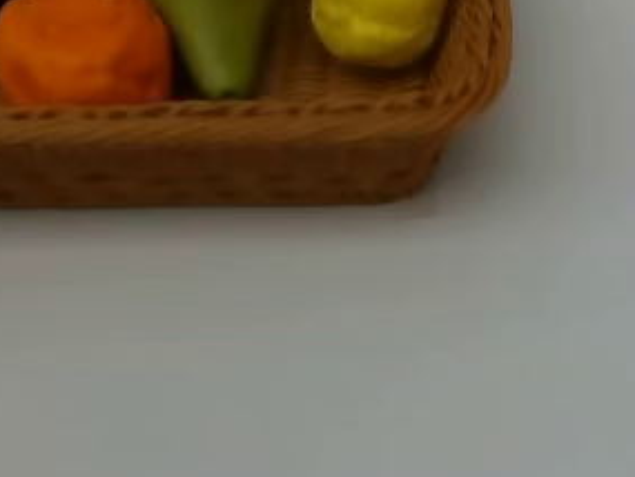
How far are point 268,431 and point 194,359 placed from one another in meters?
0.05

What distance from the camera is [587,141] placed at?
0.58 metres

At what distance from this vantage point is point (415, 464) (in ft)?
1.51

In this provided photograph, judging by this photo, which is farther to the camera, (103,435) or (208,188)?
(208,188)

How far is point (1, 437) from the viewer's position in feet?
1.58

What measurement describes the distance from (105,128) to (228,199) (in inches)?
2.83

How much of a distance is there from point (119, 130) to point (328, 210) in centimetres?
10.1

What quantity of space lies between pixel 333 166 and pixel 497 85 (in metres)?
0.07

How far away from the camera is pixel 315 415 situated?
1.569 feet

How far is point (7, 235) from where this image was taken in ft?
1.85

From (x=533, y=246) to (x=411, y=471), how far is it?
12.1cm

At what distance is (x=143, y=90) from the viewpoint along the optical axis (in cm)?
55.7

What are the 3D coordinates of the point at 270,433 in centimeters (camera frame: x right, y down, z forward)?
(-1.7, 6.9, 47.4)

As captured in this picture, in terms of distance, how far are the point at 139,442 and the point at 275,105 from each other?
13.3cm

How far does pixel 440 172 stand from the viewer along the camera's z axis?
1.869ft

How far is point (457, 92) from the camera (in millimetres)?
501

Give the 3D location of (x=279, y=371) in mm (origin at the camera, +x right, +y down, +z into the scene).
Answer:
(-14, 49, 496)

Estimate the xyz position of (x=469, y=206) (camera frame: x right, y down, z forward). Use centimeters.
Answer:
(6.2, -1.3, 55.3)

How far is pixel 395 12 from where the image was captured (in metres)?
0.57
